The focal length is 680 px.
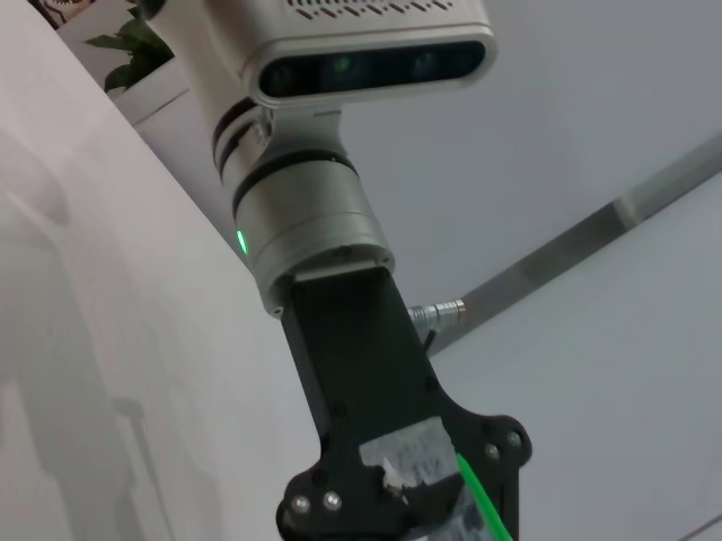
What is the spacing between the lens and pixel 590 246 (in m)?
0.771

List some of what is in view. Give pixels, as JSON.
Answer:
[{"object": "plant", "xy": [135, 51]}]

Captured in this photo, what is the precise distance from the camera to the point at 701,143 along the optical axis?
0.744m

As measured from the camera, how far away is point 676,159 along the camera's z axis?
2.451ft

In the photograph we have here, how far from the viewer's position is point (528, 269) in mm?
773
